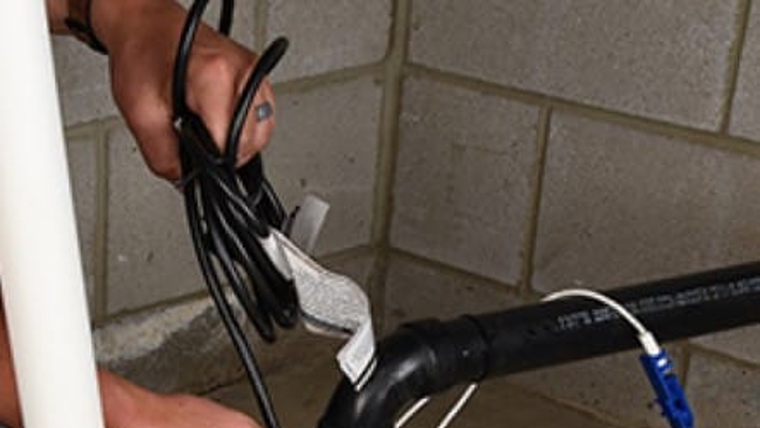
The real-world distance between the white thin cable located at (616, 308) and the black pipe elbow located at (379, 411) is approximately 0.7 feet.
Measured from the camera, the black pipe elbow is 5.8 feet away.
